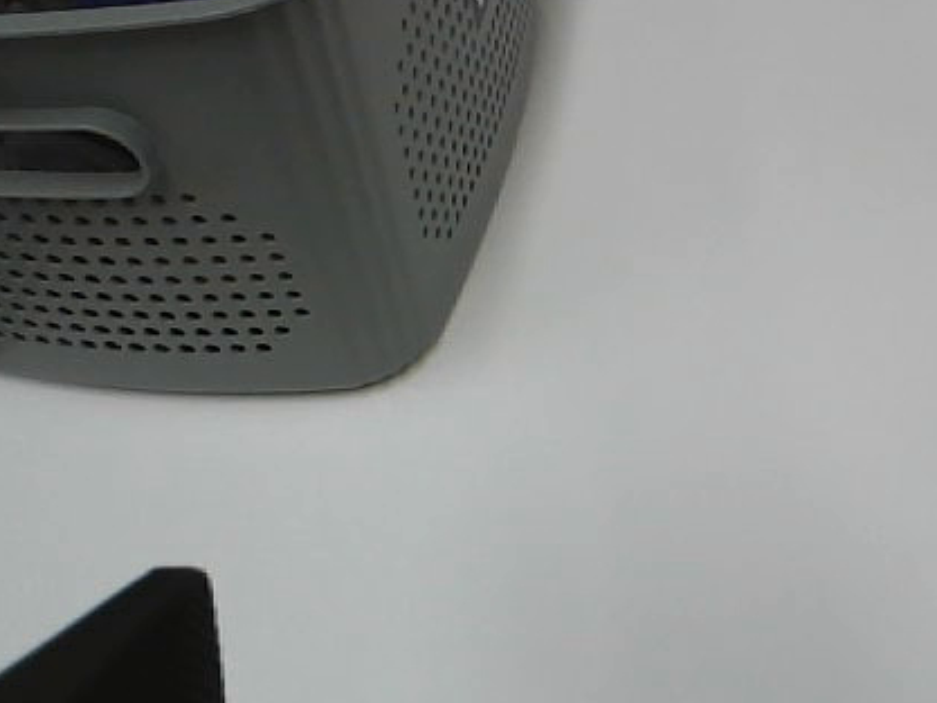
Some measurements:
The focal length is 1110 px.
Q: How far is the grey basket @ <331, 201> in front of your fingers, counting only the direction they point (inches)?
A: about 10.8 inches
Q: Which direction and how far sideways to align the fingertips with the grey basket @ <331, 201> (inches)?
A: 3.4 inches left
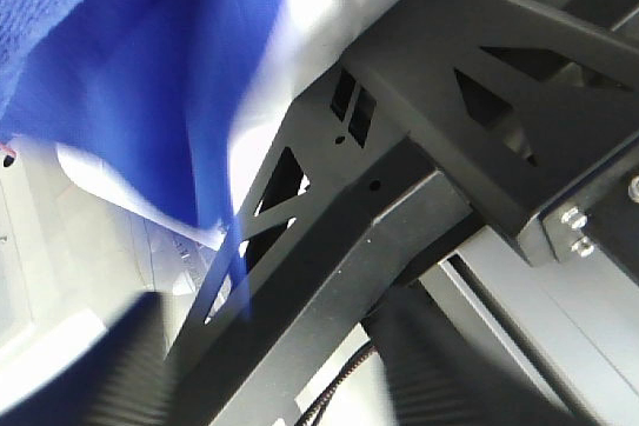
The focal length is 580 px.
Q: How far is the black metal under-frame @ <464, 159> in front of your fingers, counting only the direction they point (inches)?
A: about 5.6 inches
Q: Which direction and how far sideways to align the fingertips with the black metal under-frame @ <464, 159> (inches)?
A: 3.4 inches right
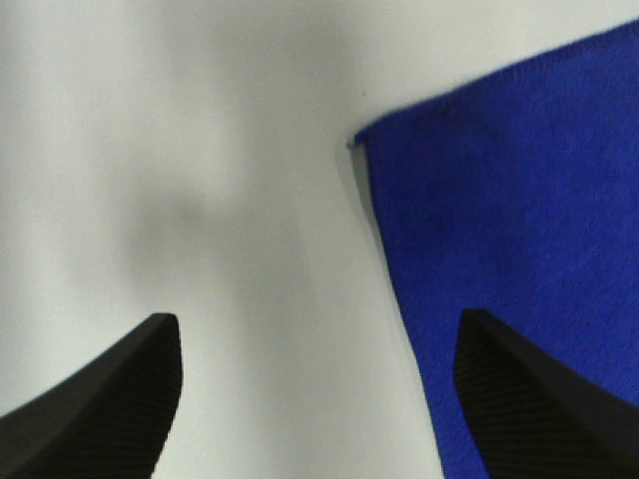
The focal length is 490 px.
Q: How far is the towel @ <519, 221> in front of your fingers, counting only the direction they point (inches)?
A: about 3.1 inches
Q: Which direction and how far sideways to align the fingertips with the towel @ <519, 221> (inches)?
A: 3.2 inches right
